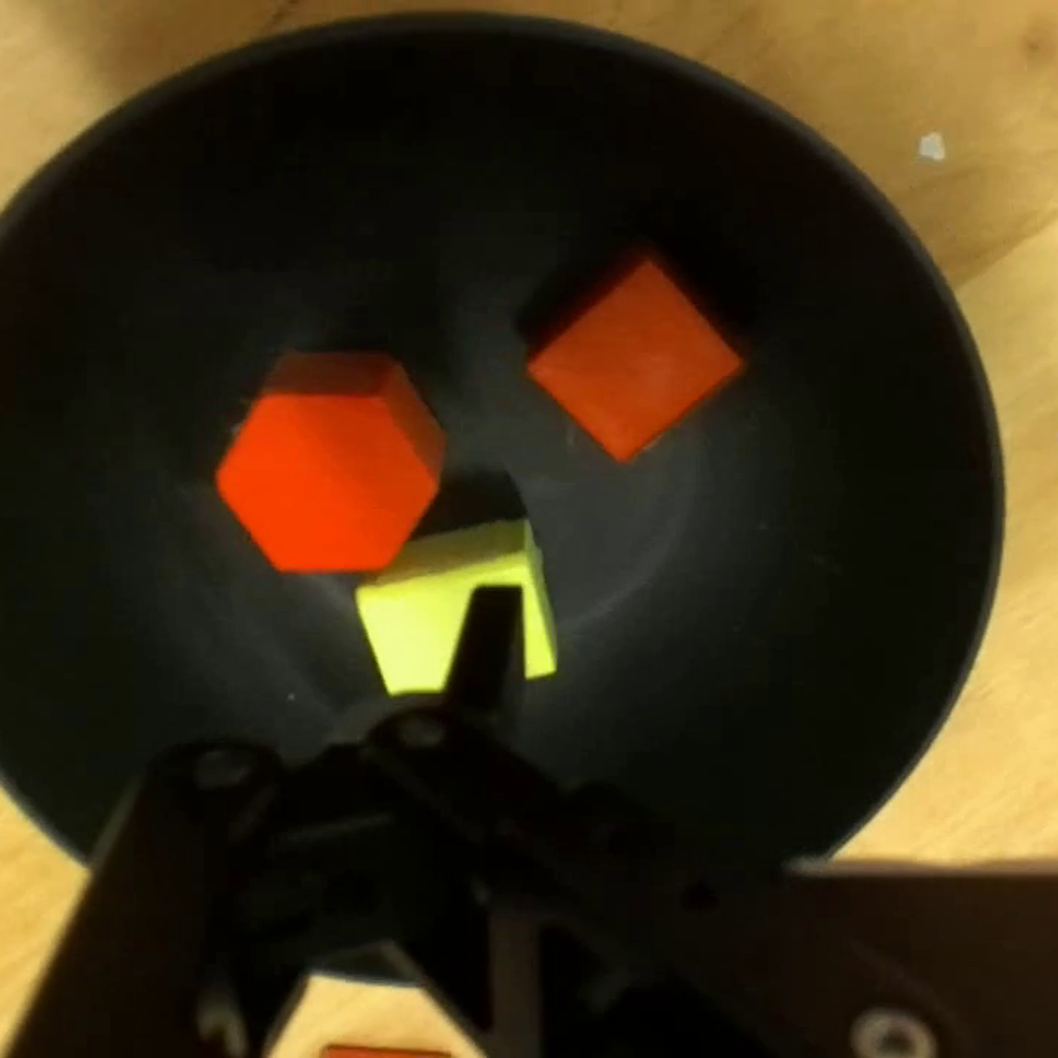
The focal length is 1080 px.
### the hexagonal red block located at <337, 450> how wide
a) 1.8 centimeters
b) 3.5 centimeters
b

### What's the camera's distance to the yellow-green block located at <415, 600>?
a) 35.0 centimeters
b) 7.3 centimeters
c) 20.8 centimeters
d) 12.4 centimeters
c

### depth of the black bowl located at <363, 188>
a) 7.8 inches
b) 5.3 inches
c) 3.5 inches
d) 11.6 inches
a

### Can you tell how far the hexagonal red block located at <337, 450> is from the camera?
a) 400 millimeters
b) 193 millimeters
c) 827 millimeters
b

